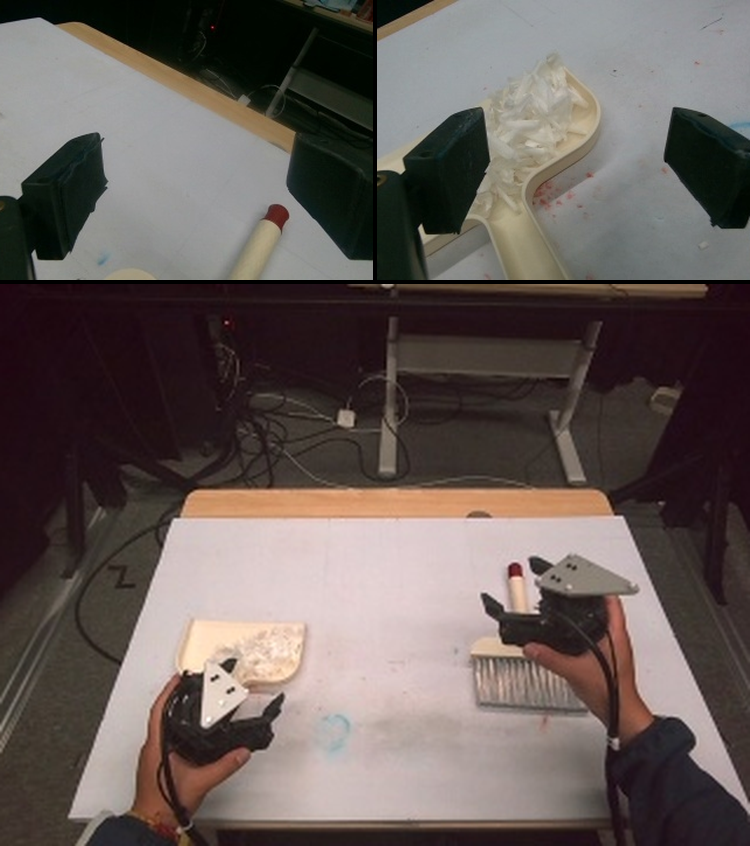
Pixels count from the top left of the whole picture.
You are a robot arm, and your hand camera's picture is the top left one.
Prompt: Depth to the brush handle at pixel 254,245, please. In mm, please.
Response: 230 millimeters

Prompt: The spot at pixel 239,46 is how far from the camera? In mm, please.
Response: 1842 millimeters

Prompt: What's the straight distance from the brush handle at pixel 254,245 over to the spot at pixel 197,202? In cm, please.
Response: 7.1 centimeters

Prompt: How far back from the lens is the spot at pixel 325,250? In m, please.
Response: 0.266 meters

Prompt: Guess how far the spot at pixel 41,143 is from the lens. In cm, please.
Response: 28.1 centimeters

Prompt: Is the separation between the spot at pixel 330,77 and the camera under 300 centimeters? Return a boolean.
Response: True

